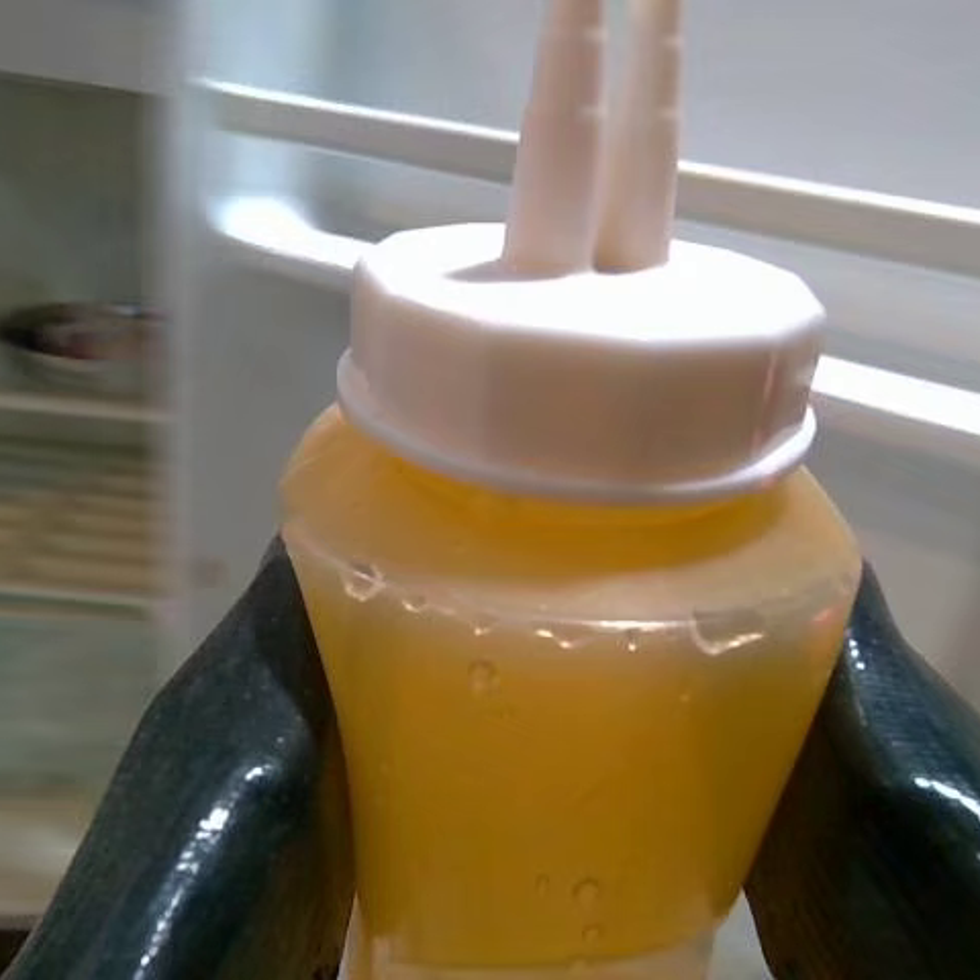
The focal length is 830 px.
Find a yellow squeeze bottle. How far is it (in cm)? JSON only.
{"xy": [578, 570], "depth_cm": 5.7}
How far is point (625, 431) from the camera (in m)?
0.056
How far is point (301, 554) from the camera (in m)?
0.063
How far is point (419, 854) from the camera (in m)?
0.064
